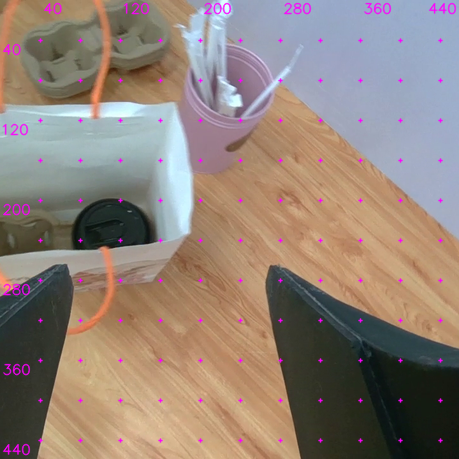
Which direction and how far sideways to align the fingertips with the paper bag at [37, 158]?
5 inches left
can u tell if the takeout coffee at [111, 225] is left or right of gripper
Left
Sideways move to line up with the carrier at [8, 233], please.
7 inches left
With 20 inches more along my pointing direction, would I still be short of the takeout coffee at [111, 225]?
No
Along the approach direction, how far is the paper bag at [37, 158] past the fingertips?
9 inches
